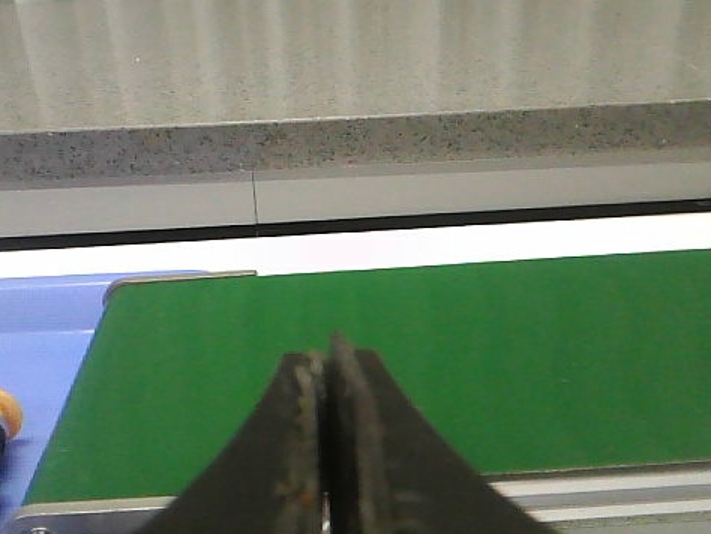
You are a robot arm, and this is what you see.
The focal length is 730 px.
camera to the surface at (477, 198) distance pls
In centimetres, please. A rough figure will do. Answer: 59 centimetres
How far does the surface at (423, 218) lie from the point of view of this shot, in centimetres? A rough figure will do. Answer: 59 centimetres
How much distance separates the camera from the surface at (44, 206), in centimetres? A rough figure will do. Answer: 56 centimetres
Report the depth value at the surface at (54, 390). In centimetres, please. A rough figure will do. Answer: 41 centimetres
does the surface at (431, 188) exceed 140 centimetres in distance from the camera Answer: No
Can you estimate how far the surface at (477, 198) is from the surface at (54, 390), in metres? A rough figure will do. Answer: 0.34 metres
